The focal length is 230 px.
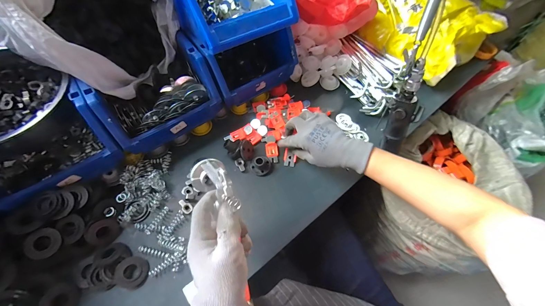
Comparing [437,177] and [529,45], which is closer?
[437,177]

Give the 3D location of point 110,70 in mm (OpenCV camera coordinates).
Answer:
(-261, -132, 369)

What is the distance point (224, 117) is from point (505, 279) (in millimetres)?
522

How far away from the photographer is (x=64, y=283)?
0.346m

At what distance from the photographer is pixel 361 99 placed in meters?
0.573

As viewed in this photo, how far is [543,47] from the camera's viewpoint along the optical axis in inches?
42.12

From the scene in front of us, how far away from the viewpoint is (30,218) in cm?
34.4

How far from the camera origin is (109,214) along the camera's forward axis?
1.302 ft

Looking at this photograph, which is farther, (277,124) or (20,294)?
(277,124)

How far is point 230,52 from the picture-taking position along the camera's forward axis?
0.602 metres

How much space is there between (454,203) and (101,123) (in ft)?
1.808

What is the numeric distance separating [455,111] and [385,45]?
390 millimetres

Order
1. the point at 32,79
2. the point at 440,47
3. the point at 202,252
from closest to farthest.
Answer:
the point at 202,252 < the point at 32,79 < the point at 440,47

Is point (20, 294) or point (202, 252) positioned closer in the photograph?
point (202, 252)

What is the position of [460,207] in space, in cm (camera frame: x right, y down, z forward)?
(27.0, 7.9, 33.0)

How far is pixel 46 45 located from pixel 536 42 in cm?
178.7

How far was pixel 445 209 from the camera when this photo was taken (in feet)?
1.116

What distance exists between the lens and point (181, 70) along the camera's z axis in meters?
0.439

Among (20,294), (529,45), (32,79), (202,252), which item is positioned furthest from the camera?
(529,45)

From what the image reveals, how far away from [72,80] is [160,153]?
179mm

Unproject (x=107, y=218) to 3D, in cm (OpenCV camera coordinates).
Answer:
(-28.1, 11.2, 39.1)

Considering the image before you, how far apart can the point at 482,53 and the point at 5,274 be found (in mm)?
1113

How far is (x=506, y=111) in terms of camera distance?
27.21 inches
